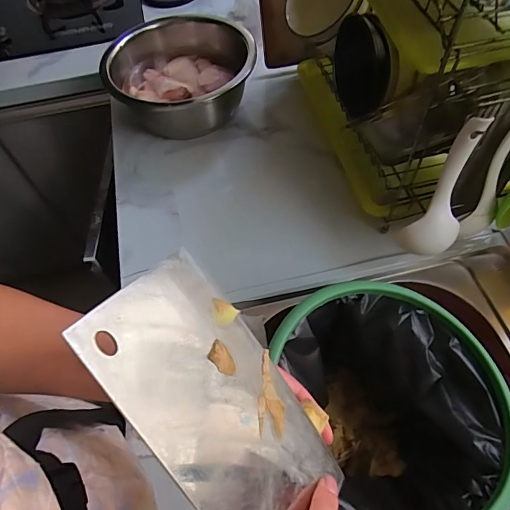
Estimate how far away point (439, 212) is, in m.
0.397
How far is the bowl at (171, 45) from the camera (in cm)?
70.9
